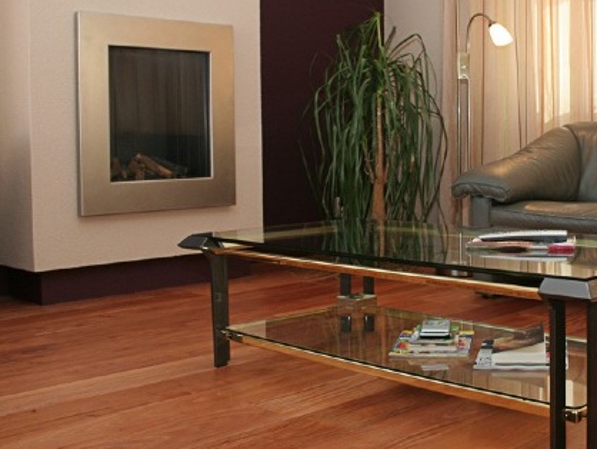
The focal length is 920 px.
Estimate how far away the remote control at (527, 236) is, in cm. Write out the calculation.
Edges: (477, 236), (568, 236)
True span parallel to the image plane ≈ 24.6 cm
Span in the image = 568 - 477 = 91 px
Distance from the camera = focal length · true span / span in the image = 920 · 24.6 / 91 = 248.7 cm
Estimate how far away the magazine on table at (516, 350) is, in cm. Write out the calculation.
Edges: (476, 353), (547, 347)
True span parallel to the image plane ≈ 17.5 cm
Span in the image = √((547 - 476)² + (353 - 347)²) = 71 px
Distance from the camera = focal length · true span / span in the image = 920 · 17.5 / 71 = 226.8 cm
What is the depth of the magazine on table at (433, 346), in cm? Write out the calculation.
Edges: (393, 343), (473, 344)
True span parallel to the image plane ≈ 20.7 cm
Span in the image = √((473 - 393)² + (344 - 343)²) = 80 px
Distance from the camera = focal length · true span / span in the image = 920 · 20.7 / 80 = 238.1 cm
